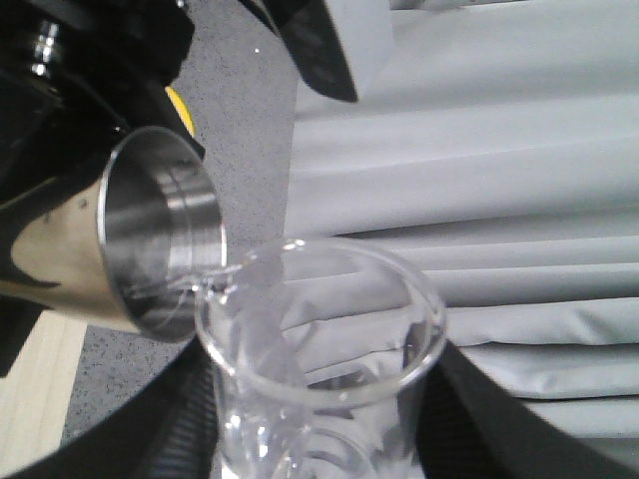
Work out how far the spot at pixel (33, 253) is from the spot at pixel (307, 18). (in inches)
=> 3.1
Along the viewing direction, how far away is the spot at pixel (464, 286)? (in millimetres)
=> 547
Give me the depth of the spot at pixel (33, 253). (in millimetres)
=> 92
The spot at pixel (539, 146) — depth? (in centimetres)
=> 59.8
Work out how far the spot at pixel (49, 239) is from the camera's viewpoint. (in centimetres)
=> 8.9
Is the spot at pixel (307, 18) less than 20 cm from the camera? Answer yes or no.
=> yes
